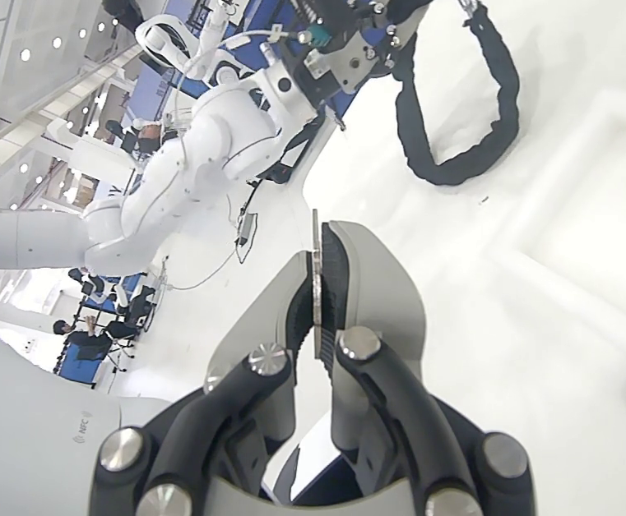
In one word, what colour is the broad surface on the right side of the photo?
White
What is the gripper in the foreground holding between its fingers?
A thin, flat metallic object
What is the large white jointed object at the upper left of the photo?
It is a robotic arm.
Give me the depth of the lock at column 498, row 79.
39.8 centimeters
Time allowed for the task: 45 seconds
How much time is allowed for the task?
The time allowed for the task is 45 seconds.
